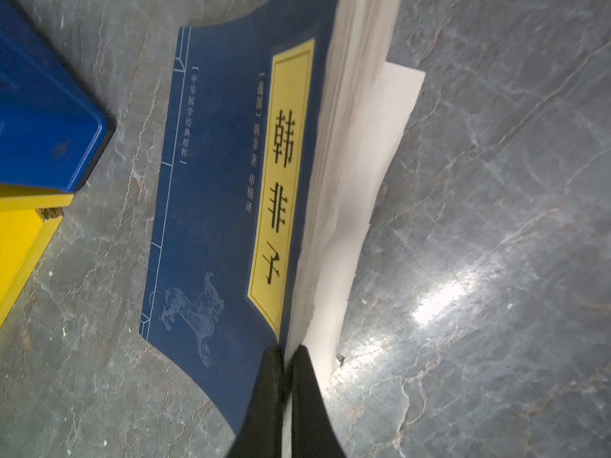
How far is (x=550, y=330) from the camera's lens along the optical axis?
12.4 centimetres

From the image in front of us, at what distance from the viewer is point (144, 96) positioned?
5.95 inches

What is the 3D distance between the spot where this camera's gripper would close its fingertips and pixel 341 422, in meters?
0.086

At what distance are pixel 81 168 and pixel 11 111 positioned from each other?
0.049 m

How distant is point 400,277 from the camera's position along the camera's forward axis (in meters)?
0.133

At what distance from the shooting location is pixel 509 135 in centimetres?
11.2

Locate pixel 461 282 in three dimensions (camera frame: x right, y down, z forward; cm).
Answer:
(7.3, 2.3, 12.7)

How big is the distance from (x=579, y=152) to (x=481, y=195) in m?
0.035

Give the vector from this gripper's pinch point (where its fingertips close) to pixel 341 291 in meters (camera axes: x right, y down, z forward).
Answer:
(0.024, -0.018, 0.040)

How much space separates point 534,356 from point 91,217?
27.4 cm

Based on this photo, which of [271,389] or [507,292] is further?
[507,292]

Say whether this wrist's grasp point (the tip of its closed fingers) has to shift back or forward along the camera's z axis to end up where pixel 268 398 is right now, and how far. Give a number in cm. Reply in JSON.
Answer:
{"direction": "back", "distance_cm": 2.2}

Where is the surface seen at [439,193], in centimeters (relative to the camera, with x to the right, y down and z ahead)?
(6.1, -1.5, 12.2)

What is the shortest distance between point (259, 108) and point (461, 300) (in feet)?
0.403

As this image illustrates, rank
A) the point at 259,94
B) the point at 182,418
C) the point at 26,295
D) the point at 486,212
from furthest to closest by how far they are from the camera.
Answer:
the point at 26,295, the point at 182,418, the point at 486,212, the point at 259,94

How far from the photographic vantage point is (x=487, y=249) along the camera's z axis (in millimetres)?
122

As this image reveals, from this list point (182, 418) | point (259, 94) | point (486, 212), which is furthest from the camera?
point (182, 418)

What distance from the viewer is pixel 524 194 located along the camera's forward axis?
0.375 feet

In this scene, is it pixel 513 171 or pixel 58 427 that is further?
pixel 58 427

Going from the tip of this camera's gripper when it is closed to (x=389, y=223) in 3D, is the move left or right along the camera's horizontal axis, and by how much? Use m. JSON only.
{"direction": "right", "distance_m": 0.047}

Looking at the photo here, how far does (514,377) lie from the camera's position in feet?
0.427

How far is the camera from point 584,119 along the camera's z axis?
0.349 ft

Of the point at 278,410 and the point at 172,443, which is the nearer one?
the point at 278,410

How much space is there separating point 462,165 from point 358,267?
0.210 feet

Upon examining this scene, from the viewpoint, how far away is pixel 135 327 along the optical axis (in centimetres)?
18.3

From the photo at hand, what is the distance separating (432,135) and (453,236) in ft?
0.145

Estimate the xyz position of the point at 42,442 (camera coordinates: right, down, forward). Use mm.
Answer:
(-253, 192, 233)
